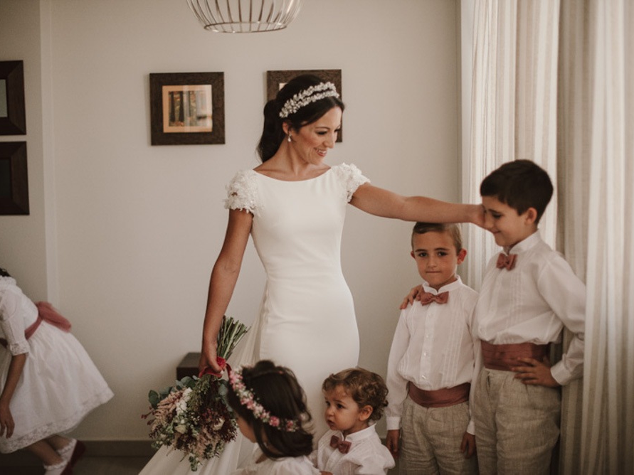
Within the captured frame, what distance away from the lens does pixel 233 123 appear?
12.9 ft

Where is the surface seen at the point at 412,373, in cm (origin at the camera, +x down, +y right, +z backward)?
(48, 34, -243)

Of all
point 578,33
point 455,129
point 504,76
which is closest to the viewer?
point 578,33

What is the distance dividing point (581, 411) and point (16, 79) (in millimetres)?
3392

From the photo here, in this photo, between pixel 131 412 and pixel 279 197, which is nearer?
pixel 279 197

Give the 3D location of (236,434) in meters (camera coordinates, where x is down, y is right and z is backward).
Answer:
(0.75, -0.31, -2.59)

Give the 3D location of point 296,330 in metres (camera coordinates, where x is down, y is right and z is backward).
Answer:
(0.33, -0.07, -2.41)

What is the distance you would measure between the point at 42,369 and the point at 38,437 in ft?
1.15

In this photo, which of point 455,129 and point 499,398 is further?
point 455,129

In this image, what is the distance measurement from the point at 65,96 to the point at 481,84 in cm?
237

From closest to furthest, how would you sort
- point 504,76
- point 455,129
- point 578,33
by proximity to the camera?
point 578,33 → point 504,76 → point 455,129

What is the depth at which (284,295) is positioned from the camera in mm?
2413

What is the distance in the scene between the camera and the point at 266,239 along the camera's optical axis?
95.1 inches

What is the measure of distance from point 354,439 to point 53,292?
2.35 m

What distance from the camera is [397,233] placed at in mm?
3980

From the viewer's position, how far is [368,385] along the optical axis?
2.38m

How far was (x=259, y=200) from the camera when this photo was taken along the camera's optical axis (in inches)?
93.8

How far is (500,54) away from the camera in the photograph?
2680 mm

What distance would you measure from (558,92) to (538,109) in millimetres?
125

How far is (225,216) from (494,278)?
2076mm

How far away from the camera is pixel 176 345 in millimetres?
4071

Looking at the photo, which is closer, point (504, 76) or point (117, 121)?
point (504, 76)

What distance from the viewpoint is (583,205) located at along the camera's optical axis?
204cm
